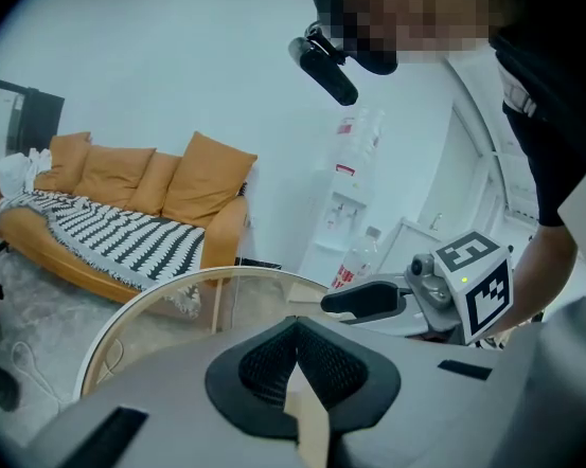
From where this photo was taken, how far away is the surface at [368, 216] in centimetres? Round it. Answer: About 137 cm
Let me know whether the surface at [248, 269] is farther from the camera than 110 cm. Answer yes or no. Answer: No
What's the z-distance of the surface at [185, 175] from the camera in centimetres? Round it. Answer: About 77 cm
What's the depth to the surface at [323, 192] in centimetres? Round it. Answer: About 92 cm
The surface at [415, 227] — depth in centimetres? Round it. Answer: About 134 cm
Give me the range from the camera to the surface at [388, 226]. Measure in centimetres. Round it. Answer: About 147 cm
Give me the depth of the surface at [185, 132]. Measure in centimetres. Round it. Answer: About 83 cm
